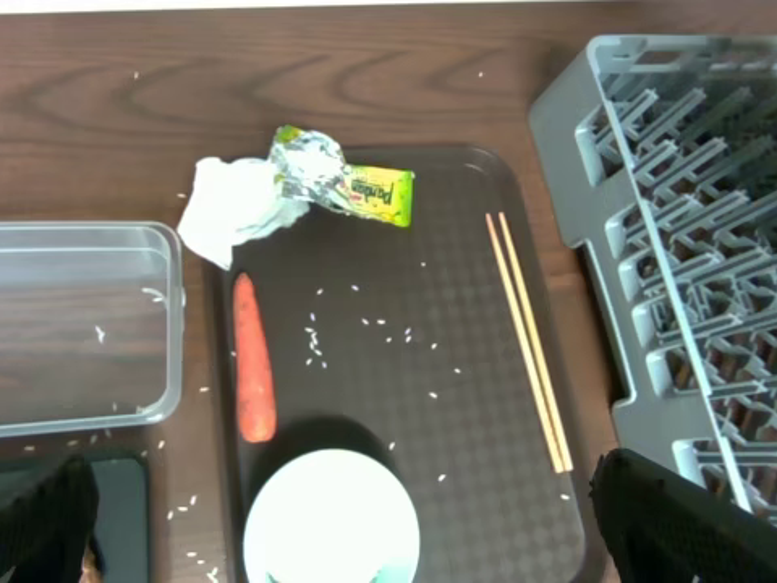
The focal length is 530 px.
Rotate the picture 90 degrees clockwise: which edge, top or bottom, is the carrot now closer to?
top

From the camera's view, which way would the carrot have to be slid to move it away from the gripper, right or left?
left

